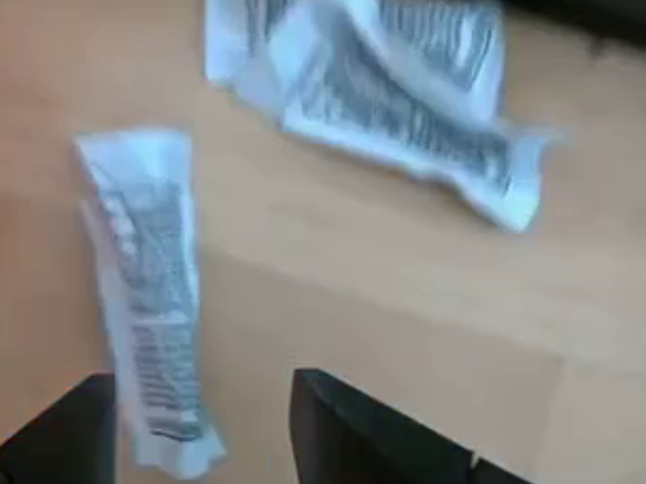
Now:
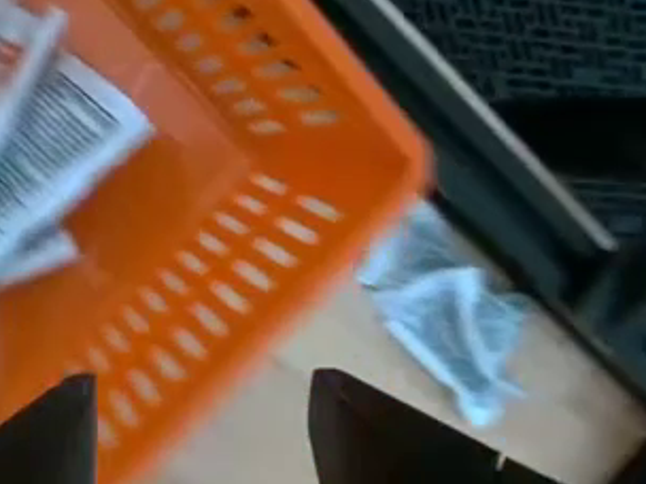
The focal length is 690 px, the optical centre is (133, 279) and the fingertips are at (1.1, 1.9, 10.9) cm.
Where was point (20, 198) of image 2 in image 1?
out of view
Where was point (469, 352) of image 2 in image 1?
[423, 96]
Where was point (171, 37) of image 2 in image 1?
out of view
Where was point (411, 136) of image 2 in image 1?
out of view
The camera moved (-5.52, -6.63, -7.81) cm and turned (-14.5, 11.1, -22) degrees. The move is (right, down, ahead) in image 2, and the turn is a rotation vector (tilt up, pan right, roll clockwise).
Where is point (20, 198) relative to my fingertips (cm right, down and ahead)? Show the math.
Match in image 1: out of view, so can't triangulate
Depth by eye ≈ 15.9 cm
Right of the camera = (x − centre x) × depth / focal length = (20 − 133) × 15.9 / 690 = -2.6 cm
Down from the camera = (y − centre y) × depth / focal length = (198 − 279) × 15.9 / 690 = -1.9 cm
Offset = (right, down, depth) − fingertips = (-2.6, -1.9, 15.9) − (1.1, 1.9, 10.9) = (-3.7, -3.8, 5.0) cm
Between the fingers? no
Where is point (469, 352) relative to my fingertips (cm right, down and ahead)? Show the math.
Match in image 1: (423, 96)
Lens distortion: small
With the camera's turn undone = (423, 96) rotated by (14.5, -11.1, 22) degrees = (375, 21)
Disparity in y = 21 − 352 = -331 px
Pixels from centre = 21 − 279 = -258 px
Depth = (focal length × move down − pixels from centre × move ahead) / disparity = (690 × (-6.63) − (-258) × (-7.81)) / (-331) = (-4574.7 − 2014.98) / (-331) = -6589.68 / (-331) = 19.9 cm
Right of the camera = (x − centre x) × depth / focal length = (469 − 133) × 19.9 / 690 = 9.7 cm
Down from the camera = (y − centre y) × depth / focal length = (352 − 279) × 19.9 / 690 = 2.1 cm
Offset = (right, down, depth) − fingertips = (9.7, 2.1, 19.9) − (1.1, 1.9, 10.9) = (8.6, 0.2, 9.0) cm
Between the fingers? no
